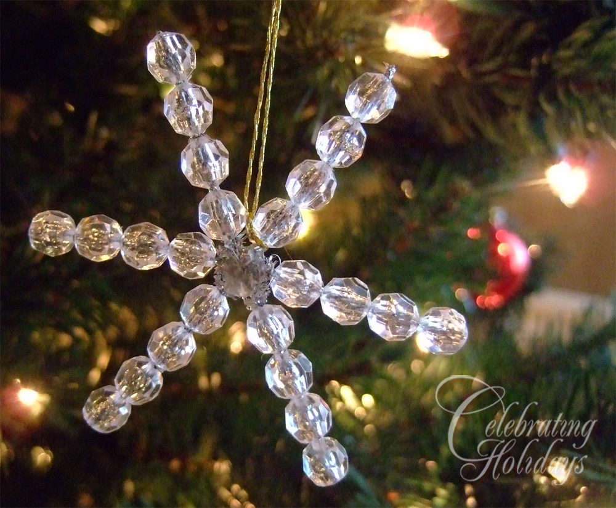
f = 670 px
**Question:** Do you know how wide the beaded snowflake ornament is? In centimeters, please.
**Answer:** about 9.0 cm

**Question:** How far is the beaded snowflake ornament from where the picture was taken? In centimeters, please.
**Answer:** about 12.5 cm

